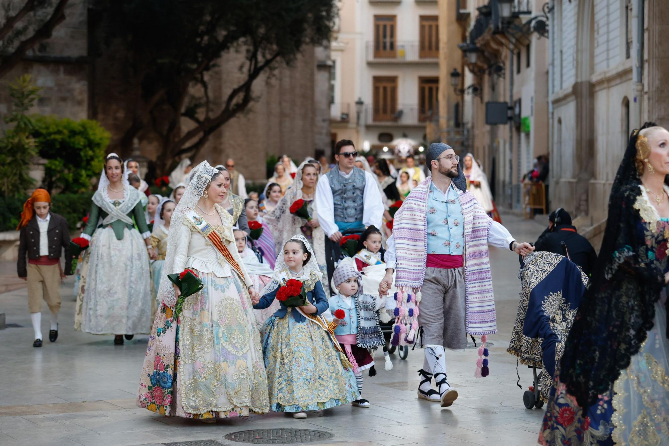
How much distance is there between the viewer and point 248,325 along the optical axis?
7.21 m

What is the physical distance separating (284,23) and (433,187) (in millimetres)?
20681

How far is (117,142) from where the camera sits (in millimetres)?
29688

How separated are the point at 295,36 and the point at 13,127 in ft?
28.6

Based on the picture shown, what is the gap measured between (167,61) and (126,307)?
58.4 feet

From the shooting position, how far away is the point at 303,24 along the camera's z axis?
28.9 meters

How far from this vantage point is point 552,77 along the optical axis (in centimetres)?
2736

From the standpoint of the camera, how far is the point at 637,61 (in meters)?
17.0

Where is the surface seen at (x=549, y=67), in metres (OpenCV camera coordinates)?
(5.91, -4.27, 27.66)

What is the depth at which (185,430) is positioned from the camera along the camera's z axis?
6.99m

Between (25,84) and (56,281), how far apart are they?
10074mm

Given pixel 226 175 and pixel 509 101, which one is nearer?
pixel 226 175

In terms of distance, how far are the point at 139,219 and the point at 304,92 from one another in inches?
1239

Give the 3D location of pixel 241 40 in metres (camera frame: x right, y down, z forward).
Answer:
(-3.04, -5.95, 32.88)

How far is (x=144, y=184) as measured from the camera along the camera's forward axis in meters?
15.5

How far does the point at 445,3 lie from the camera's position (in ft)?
184

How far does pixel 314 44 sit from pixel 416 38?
127 ft

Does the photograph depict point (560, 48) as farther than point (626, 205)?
Yes

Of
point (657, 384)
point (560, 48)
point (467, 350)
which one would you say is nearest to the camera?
point (657, 384)

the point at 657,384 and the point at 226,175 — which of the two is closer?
the point at 657,384

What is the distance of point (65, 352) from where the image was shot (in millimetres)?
10312

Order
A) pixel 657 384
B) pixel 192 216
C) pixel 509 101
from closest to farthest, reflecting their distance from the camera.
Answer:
pixel 657 384
pixel 192 216
pixel 509 101

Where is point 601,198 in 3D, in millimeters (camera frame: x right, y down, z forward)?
(5472, -507, 20609)
